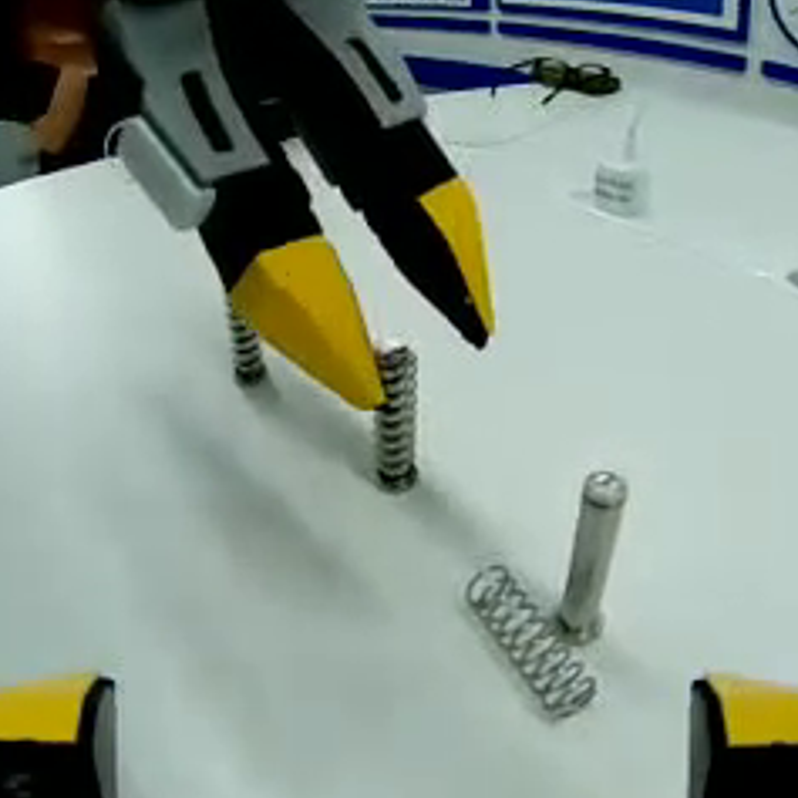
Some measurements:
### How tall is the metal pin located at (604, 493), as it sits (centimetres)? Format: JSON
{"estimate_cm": 5.8}

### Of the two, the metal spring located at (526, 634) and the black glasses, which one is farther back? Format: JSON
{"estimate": "black glasses"}

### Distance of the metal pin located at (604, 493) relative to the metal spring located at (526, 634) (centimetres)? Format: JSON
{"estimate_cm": 5.2}

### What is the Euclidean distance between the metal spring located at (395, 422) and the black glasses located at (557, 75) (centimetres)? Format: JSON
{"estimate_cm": 93.7}

